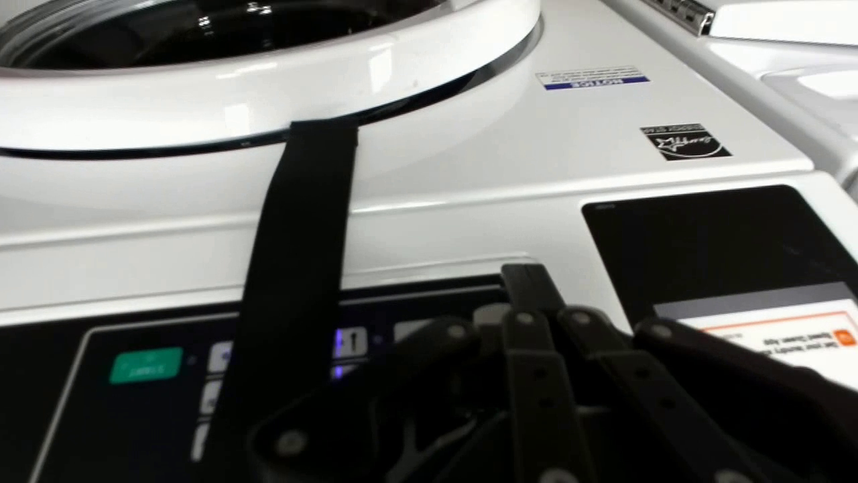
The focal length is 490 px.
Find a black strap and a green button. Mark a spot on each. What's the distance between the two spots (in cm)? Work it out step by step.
Black strap: at (295, 217), depth ~ 21.9 cm
Green button: at (144, 365), depth ~ 17.8 cm
Gap in the image plane ~ 7.0 cm
Depth gap = 21.9 - 17.8 = 4.1 cm
Straight-line distance = sqrt(gap in the image plane**2 + depth gap**2) = sqrt(7.0**2 + 4.1**2) = 8.1 cm
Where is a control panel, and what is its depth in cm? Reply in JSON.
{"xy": [144, 424], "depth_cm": 16.5}
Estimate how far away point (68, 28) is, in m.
0.460
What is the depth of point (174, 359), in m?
0.180
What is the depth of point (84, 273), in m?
0.206
